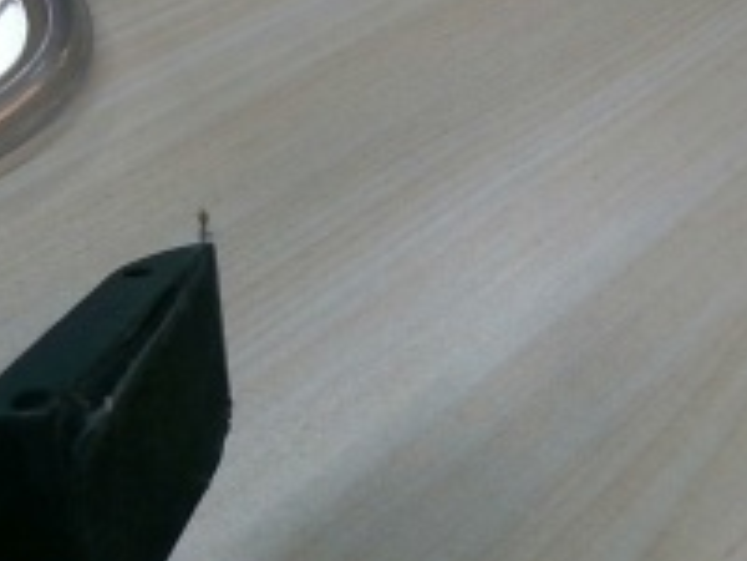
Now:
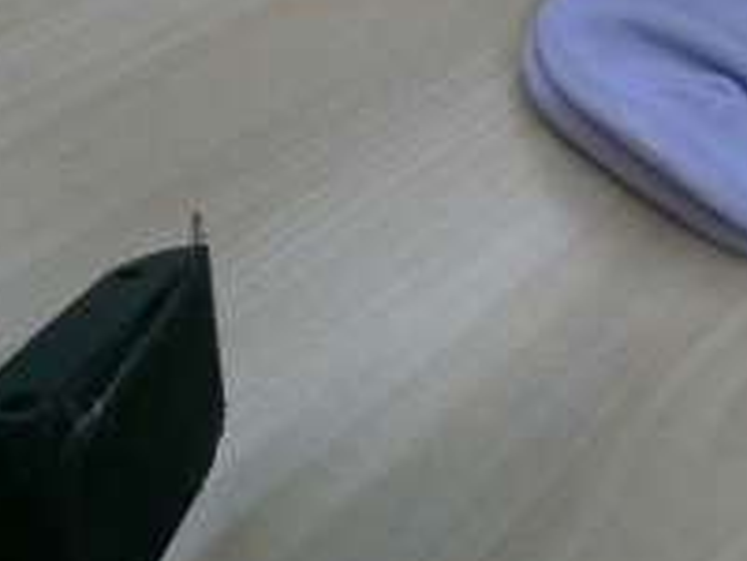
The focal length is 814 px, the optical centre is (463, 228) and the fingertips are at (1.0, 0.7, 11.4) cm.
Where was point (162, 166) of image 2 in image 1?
[317, 156]
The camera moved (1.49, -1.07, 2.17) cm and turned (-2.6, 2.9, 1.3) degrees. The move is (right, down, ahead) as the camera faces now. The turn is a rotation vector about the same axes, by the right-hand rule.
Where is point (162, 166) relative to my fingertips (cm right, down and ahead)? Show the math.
In image 1: (317, 156)
Lens distortion: small
Without the rotation = (317, 156) rotated by (2.6, -2.9, -1.3) degrees = (271, 121)
Parallax in x = 271 - 162 = 109 px
Pixels from centre = 271 - 463 = -192 px
Depth = (focal length * move right - pixels from centre * move ahead) / parallax = (814 * 1.49 - (-192) * 2.17) / 109 = (1212.86 - (-416.64)) / 109 = 1629.5 / 109 = 14.9 cm
Right of the camera = (x - centre x) * depth / focal length = (162 - 463) * 14.9 / 814 = -5.5 cm
Down from the camera = (y - centre y) * depth / focal length = (166 - 228) * 14.9 / 814 = -1.1 cm
Offset = (right, down, depth) - fingertips = (-5.5, -1.1, 14.9) - (1.0, 0.7, 11.4) = (-6.5, -1.8, 3.5) cm
If I closed now, would that point be between the fingertips? no
